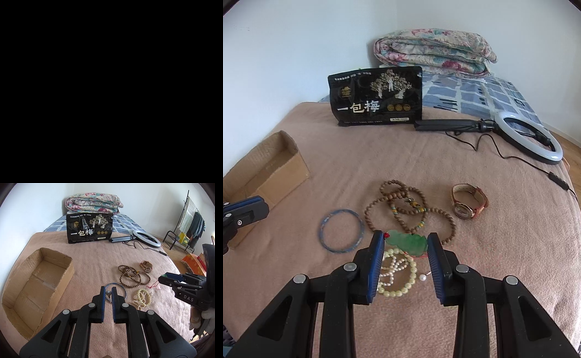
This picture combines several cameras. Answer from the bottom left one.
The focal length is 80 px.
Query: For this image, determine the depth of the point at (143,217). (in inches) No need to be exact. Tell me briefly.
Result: From where the picture was taken, the point at (143,217) is about 56 inches away.
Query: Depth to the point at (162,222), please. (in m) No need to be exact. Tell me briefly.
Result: Relative to the camera, the point at (162,222) sits at a depth of 1.45 metres.
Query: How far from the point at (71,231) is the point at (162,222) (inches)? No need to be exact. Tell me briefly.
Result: The Euclidean distance from the point at (162,222) to the point at (71,231) measures 82 inches.
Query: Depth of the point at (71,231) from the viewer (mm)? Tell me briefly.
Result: Looking through the camera, the point at (71,231) is about 329 millimetres away.
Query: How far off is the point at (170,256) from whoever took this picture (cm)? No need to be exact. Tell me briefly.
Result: The point at (170,256) lies at roughly 125 centimetres from the camera.
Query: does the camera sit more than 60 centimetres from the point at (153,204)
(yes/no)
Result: yes
